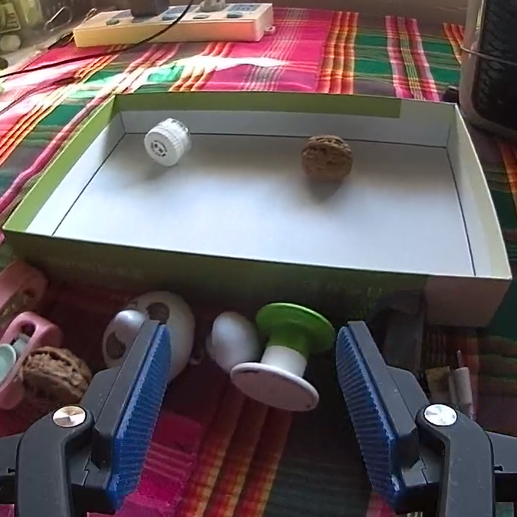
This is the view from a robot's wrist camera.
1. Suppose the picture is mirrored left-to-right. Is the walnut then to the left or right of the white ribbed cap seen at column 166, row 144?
Left
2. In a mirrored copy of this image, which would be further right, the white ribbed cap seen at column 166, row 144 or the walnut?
The white ribbed cap
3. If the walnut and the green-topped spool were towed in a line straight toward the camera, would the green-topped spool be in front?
Yes
